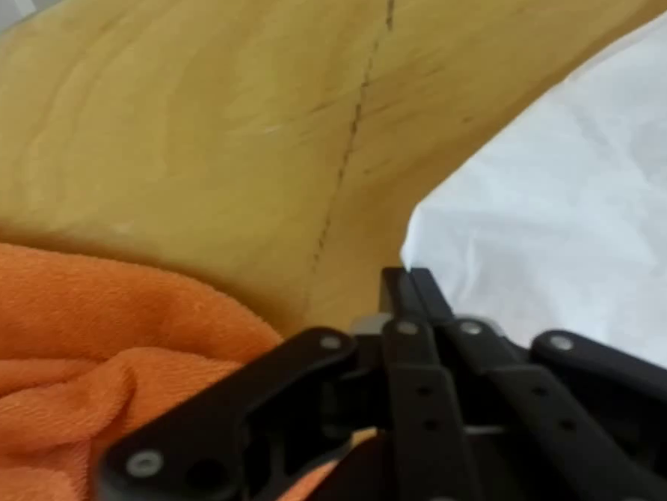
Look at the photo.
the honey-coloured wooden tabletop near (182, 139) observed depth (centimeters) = 19
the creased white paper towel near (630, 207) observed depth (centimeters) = 18
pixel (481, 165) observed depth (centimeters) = 18
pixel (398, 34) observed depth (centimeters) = 17
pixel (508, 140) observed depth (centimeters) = 18
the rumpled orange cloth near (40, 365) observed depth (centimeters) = 19
